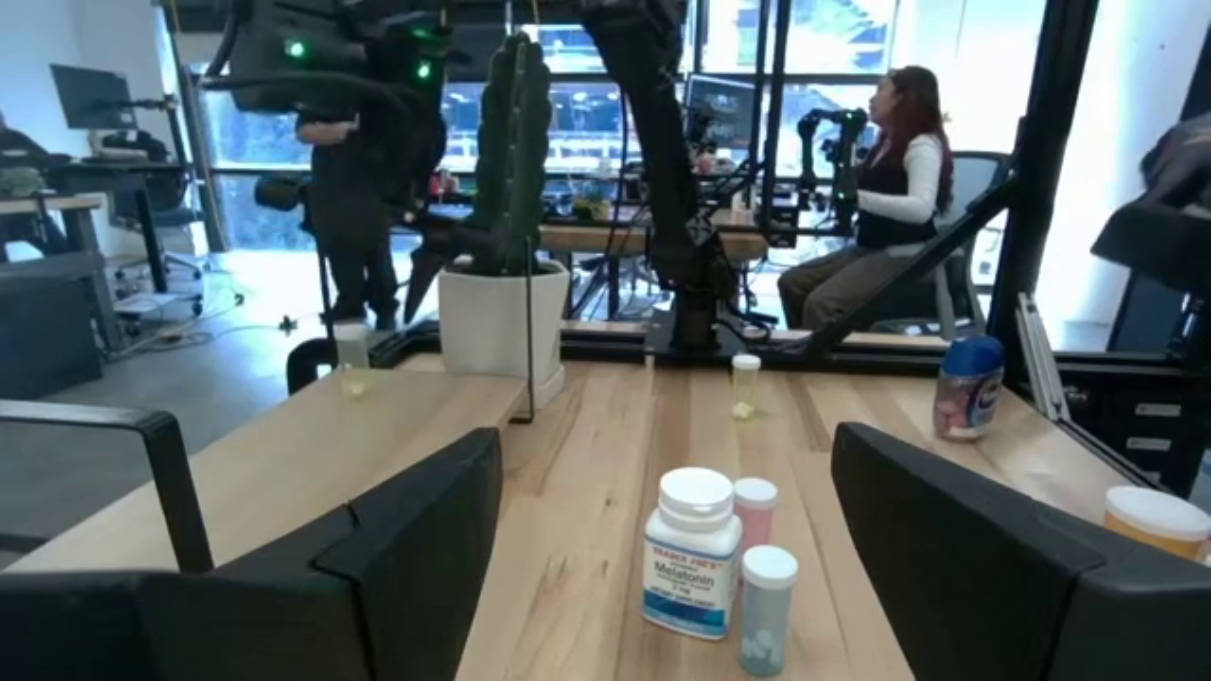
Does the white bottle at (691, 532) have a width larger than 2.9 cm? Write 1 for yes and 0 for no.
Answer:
1
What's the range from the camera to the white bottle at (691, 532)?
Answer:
about 31.5 cm
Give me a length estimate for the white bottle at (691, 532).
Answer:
about 9.0 cm
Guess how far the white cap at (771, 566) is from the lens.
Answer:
about 29.6 cm
